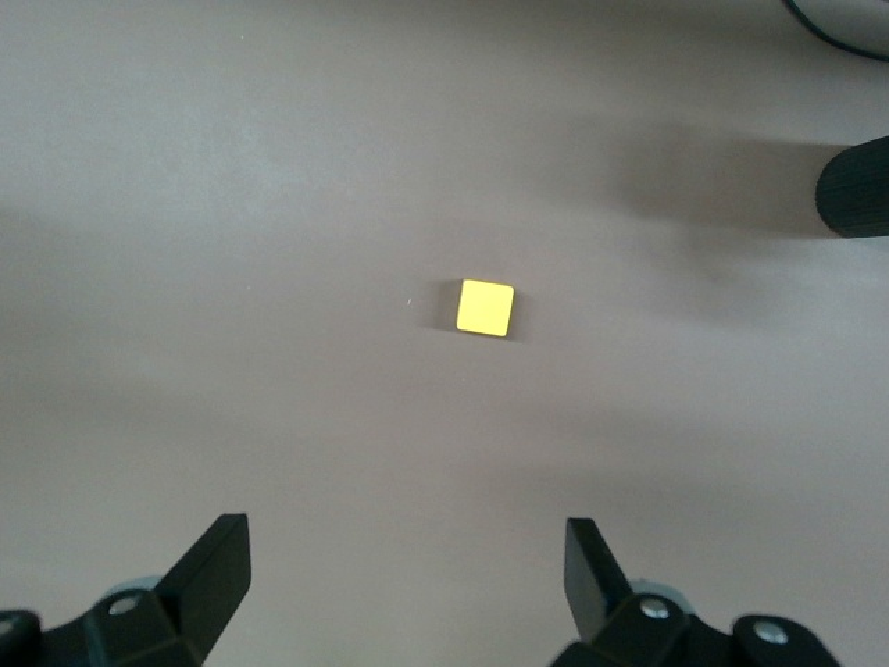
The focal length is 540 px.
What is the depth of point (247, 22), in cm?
54.7
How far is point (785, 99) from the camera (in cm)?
55.5
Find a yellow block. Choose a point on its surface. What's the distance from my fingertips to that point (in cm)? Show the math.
Where the fingertips would meet: pixel (412, 531), depth ≈ 16.4 cm
Yellow block: pixel (486, 302), depth ≈ 53.1 cm
Ahead = object depth − fingertip depth = 53.1 − 16.4 = 36.7 cm
Right of the fingertips ≈ 4.9 cm
Down from the fingertips ≈ -9.3 cm
Straight-line distance = √(ahead² + right² + down²) = √(36.7² + 4.9² + (-9.3)²) = 38.2 cm
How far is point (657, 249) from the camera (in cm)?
57.4
